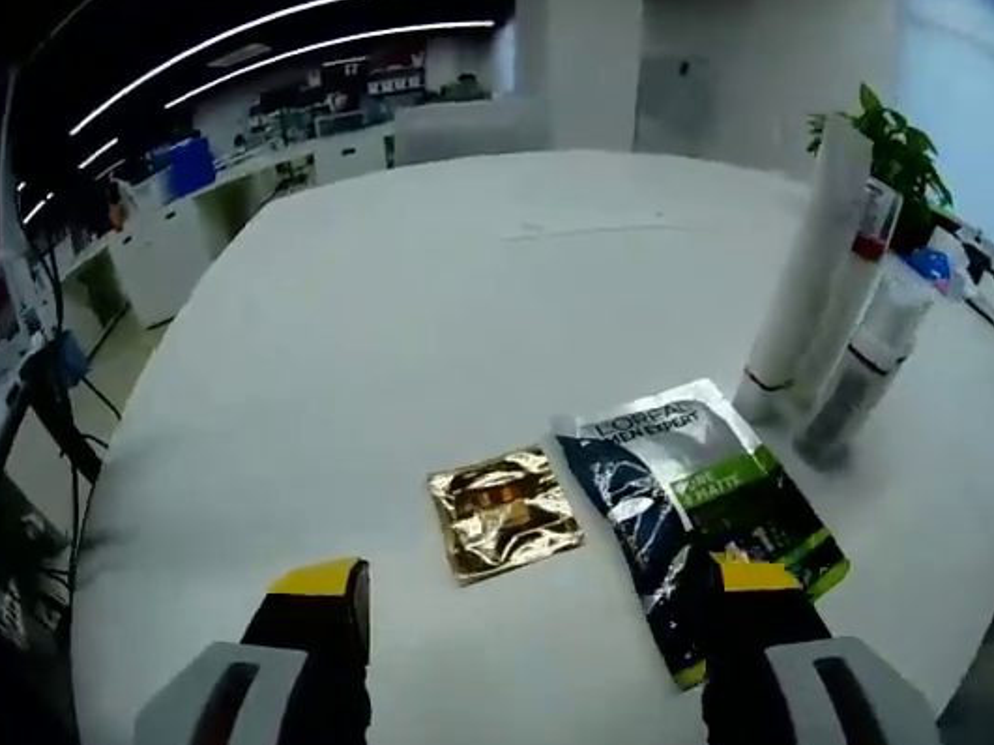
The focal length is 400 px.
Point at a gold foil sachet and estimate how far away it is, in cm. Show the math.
Location: (498, 511)
Opposite edges: (445, 531), (562, 492)
Span in the image = sqrt((562 - 445)^2 + (531 - 492)^2) = 123 px
Real span: about 6.1 cm
Distance = focal length * real span / span in the image = 400 * 6.1 / 123 = 19.8 cm
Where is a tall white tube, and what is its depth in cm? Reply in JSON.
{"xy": [809, 268], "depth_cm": 14.8}
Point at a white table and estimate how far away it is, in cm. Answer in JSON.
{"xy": [448, 291], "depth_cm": 34.3}
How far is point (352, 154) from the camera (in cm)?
166.4
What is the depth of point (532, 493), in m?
0.196
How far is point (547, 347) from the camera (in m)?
0.281
